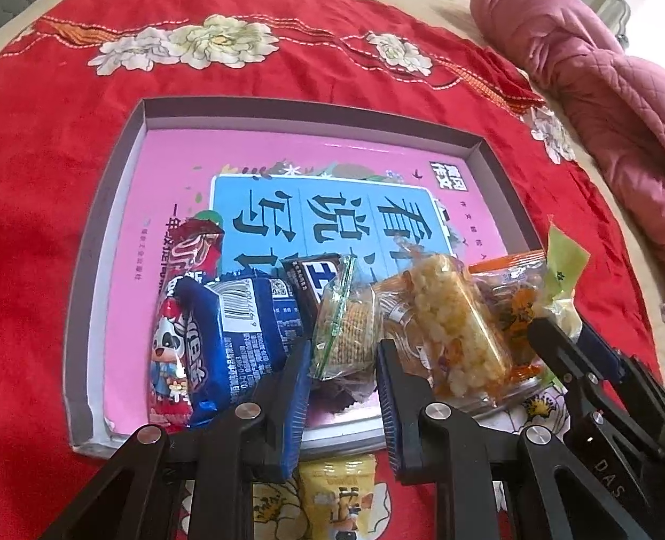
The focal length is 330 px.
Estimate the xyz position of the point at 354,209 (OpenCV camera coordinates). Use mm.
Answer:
(15, -41, 222)

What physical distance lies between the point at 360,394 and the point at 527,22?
0.73 m

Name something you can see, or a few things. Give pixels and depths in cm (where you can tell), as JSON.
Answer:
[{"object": "orange-printed packet", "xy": [511, 293], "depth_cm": 18.9}, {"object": "red flowered blanket", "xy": [23, 154]}, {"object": "dark blue biscuit packet", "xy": [247, 325], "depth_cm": 13.3}, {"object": "cartoon panda", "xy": [173, 357], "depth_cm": 12.4}, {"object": "small black-wrapped bar", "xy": [312, 279], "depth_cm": 16.7}, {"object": "round ridged cracker", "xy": [349, 330]}]

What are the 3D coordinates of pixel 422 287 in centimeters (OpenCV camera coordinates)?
(4.7, 0.9, 16.8)

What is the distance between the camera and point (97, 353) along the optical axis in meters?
0.13

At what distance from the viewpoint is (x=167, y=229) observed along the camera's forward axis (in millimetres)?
178

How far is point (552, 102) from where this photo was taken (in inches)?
21.01

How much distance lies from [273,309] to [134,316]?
0.08 metres

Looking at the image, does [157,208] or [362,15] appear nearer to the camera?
[157,208]

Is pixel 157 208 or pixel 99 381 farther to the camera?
pixel 157 208

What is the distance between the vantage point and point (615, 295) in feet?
0.93

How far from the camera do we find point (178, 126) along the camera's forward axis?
21.2 centimetres

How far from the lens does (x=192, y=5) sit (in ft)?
0.97

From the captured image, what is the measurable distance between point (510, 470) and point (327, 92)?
0.998 ft

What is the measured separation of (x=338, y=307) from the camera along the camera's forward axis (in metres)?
0.13

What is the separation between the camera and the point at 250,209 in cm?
20.0

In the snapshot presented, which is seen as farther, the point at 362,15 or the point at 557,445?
the point at 362,15

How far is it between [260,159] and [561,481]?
237mm
